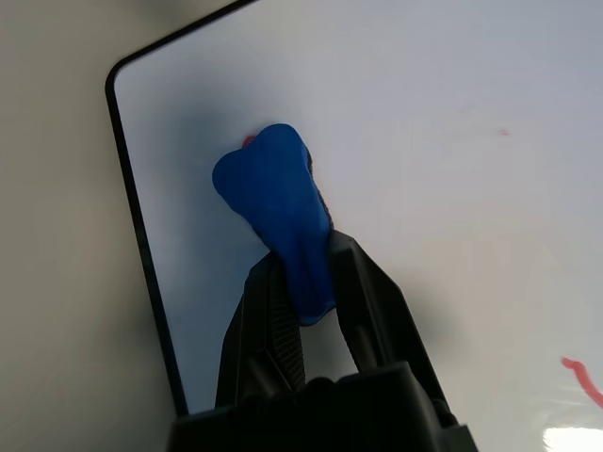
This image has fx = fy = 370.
The depth of the eraser seen at (273, 188) is thirteen centimetres.
Point (420, 245) appears at a camera distance of fifteen centimetres.
The depth of point (566, 104) is fifteen centimetres.
A straight line from point (420, 245) to the eraser seen at (273, 188) would be seven centimetres long.
In this image, the depth of point (437, 165) is roughly fifteen centimetres.
A string stretched from point (513, 55) to point (589, 132) would measure four centimetres.
Relative to the camera, point (598, 109) sits at a depth of fourteen centimetres.
Seen from the camera, point (513, 55) lies at a depth of fifteen centimetres.
